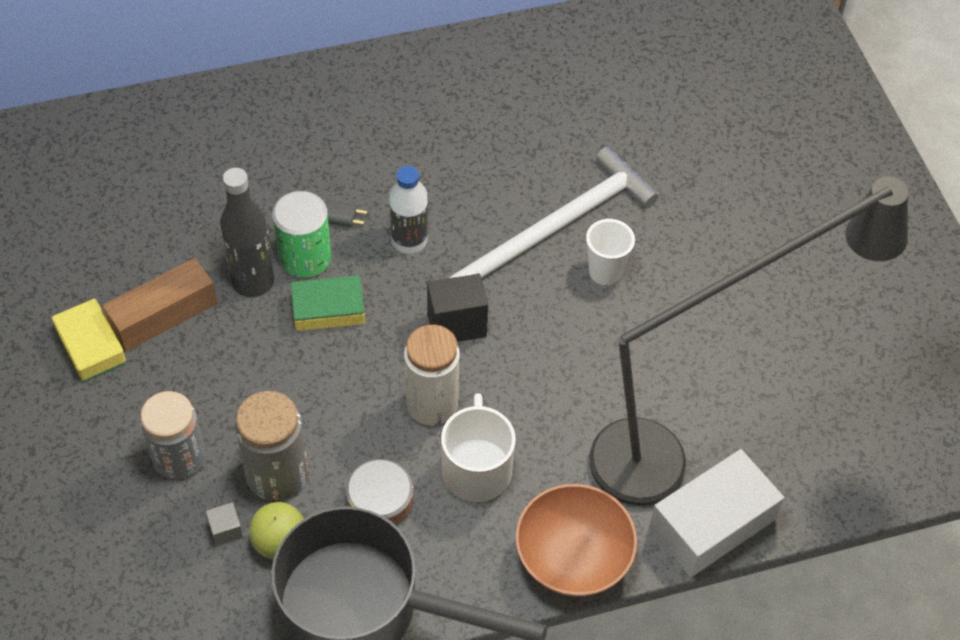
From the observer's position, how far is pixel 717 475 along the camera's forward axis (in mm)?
1955

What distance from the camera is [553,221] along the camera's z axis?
2.22m

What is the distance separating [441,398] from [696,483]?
1.121 ft

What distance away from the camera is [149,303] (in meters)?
2.09

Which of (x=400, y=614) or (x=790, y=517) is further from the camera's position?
(x=790, y=517)

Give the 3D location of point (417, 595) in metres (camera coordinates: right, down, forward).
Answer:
(-0.073, 0.324, 1.821)

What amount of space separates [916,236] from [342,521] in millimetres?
947

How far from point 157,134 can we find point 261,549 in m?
0.73

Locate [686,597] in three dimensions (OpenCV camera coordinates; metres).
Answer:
(0.387, 0.520, 2.904)

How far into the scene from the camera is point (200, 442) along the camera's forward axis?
1.98 meters

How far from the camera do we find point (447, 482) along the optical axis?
199.6cm

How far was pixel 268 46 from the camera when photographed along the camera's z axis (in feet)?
7.84

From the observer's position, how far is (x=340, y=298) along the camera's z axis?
2.13m

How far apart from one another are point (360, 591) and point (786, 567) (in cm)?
126.3

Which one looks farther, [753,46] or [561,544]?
[753,46]

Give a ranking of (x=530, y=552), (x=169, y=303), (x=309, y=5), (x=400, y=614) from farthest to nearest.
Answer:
(x=309, y=5), (x=169, y=303), (x=530, y=552), (x=400, y=614)

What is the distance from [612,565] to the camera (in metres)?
1.94

